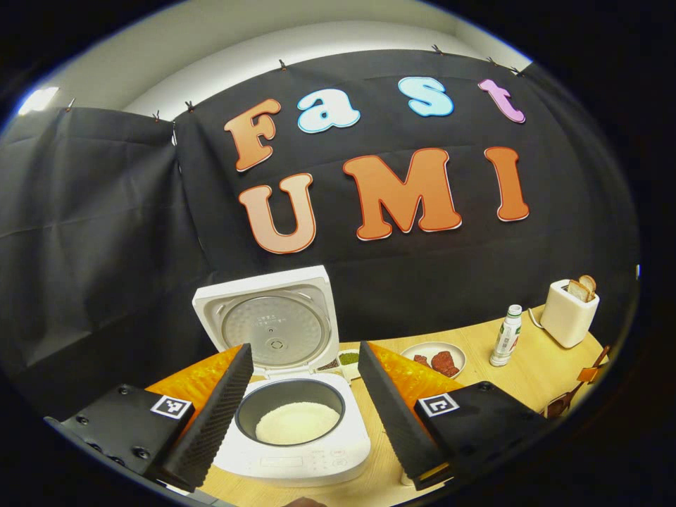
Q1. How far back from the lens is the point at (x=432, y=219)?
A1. 26.5 in

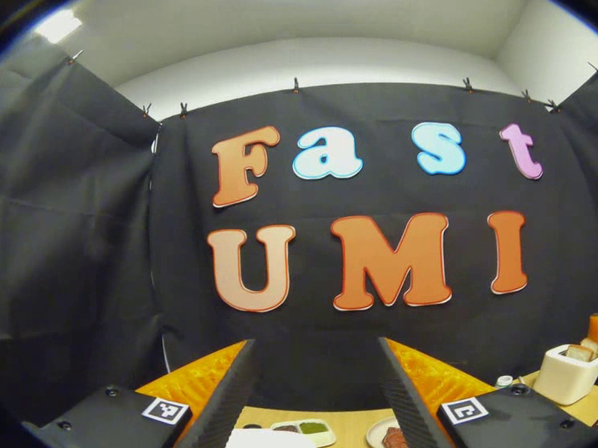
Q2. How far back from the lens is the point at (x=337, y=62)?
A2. 40.6 in

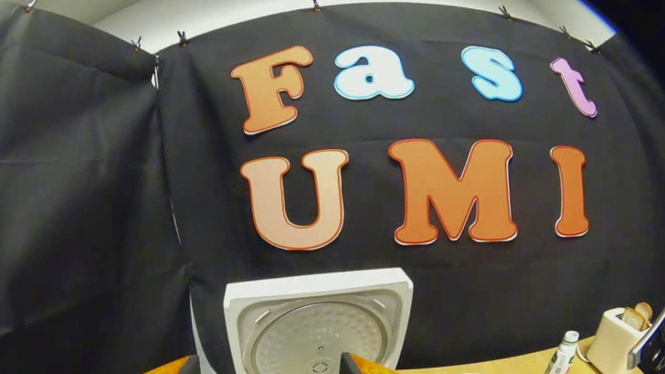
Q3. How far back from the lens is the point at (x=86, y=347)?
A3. 15.9 in

